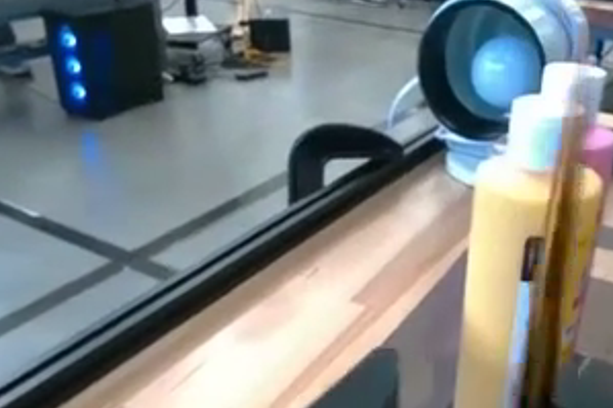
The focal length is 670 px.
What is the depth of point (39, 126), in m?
3.183
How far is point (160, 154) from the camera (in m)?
2.935
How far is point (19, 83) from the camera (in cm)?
367.5
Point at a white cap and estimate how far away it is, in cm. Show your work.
Position in the image: (542, 111)
Endpoints: (534, 171), (549, 96)
Apparent size = √((549 − 534)² + (171 − 96)²) = 76 px
Actual size ≈ 2.9 cm
Distance = focal length × actual size ÷ apparent size = 670 × 2.9 ÷ 76 = 25.6 cm
